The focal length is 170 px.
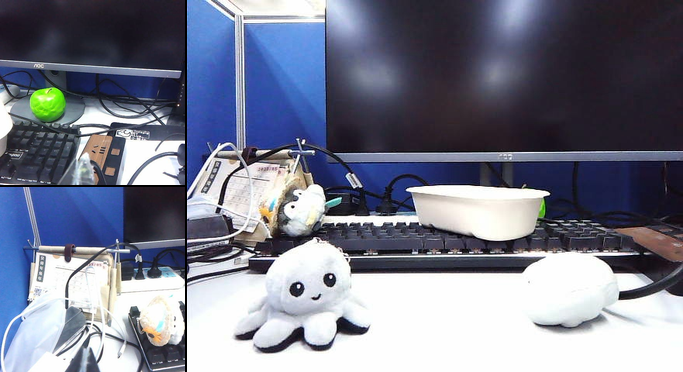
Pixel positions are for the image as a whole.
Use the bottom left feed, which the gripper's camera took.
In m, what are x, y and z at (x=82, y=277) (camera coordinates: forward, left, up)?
(0.378, 0.021, 0.005)

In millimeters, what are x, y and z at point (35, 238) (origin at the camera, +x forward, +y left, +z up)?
(528, 167, 122)

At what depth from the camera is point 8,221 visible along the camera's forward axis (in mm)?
362

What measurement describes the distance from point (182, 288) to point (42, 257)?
1.248ft

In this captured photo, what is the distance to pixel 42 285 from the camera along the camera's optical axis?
1.334 ft

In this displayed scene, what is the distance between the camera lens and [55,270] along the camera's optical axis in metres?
0.399

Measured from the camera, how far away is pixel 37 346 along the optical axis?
27.9 cm

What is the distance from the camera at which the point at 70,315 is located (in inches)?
12.94

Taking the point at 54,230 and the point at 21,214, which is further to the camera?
the point at 54,230

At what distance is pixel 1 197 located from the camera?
0.344m

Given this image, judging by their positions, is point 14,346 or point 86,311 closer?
point 14,346

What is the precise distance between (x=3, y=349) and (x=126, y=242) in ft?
1.034

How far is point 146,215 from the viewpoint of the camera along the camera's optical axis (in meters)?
0.377

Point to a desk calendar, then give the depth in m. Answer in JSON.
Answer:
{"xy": [55, 276], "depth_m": 0.398}

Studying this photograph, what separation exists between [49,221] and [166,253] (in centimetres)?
37.9

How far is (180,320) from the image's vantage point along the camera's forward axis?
25.2cm

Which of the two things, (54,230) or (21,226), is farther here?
(54,230)

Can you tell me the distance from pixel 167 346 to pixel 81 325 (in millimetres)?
161
